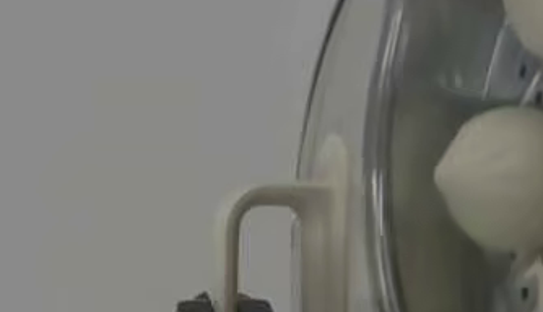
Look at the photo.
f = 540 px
Seen from the camera, of point x=179, y=98 and the baozi at pixel x=509, y=179 the further one is point x=179, y=98.
Judging by eye, point x=252, y=85 is 0.547m from the camera.
In the comparison between point x=529, y=190 and point x=264, y=286, the closer to the camera is point x=529, y=190.
Point x=189, y=252 appears at a camera distance of 0.520m.
Looking through the camera, point x=147, y=10 is about 0.538m away.
